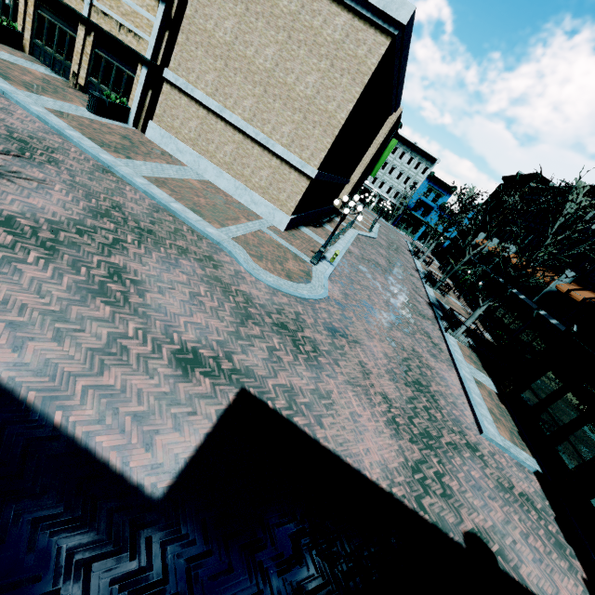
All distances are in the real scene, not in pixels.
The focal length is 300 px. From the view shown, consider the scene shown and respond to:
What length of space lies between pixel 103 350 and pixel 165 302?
78.2 inches

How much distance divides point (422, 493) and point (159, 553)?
18.0 feet

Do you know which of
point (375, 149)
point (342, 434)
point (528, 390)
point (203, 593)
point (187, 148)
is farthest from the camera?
point (375, 149)

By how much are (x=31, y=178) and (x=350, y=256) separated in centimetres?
1656

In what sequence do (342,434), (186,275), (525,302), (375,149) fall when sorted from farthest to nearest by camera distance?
(375,149) → (525,302) → (186,275) → (342,434)

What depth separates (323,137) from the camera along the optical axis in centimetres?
1416

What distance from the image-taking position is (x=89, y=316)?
18.4ft

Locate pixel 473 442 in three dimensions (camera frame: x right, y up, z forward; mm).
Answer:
(5603, -4627, 9461)

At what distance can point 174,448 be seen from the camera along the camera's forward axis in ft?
14.9

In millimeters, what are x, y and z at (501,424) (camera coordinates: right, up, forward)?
(7840, -4875, 11430)

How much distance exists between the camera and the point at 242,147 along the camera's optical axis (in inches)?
604

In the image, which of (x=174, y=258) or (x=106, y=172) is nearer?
(x=174, y=258)

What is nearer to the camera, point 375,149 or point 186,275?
point 186,275

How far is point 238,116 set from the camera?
14906 millimetres

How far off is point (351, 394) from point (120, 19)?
20657 millimetres

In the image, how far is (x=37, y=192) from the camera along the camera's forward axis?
25.3ft

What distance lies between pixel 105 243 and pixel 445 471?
34.2 feet

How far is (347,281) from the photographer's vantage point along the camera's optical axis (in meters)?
15.7

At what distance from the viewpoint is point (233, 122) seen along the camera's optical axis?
15.0m

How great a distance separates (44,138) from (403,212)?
56122 millimetres

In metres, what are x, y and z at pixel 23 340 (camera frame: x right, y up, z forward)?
(-4.26, -0.67, 4.63)

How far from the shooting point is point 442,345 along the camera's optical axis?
1572 centimetres

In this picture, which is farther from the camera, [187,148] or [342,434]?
[187,148]
